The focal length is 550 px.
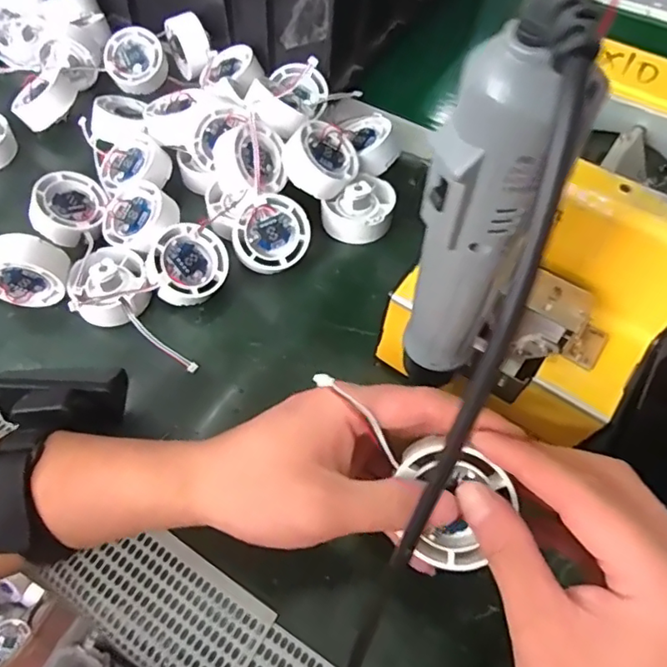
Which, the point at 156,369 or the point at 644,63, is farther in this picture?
the point at 156,369

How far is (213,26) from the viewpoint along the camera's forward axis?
520 mm

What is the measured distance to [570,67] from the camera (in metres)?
0.112

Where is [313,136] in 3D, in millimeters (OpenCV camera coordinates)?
(-16, -146, 403)

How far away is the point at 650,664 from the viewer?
7.71 inches

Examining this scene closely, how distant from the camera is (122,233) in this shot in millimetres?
389

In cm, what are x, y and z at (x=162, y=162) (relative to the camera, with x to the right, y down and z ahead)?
(-13.5, -13.5, 41.6)

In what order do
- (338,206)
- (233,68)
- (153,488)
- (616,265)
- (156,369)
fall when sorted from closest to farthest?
1. (153,488)
2. (616,265)
3. (156,369)
4. (338,206)
5. (233,68)

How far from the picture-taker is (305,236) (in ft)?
1.307

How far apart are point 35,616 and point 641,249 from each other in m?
0.858

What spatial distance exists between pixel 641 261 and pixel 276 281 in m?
0.227

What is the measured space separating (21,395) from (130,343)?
94 mm

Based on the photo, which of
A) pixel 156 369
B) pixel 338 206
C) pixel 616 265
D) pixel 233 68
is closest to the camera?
pixel 616 265

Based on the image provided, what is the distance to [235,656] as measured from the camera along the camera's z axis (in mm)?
285

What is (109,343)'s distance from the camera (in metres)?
0.377

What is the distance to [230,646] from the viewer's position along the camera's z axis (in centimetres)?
28.7

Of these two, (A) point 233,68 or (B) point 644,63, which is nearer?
(B) point 644,63

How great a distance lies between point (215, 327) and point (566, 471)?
0.242m

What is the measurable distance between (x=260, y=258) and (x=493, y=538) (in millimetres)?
237

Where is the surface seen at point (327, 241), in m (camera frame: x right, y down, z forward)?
(-0.007, -0.071, 0.422)

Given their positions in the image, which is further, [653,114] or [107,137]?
[107,137]

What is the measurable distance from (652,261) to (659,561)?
135 millimetres

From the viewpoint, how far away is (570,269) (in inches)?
11.54
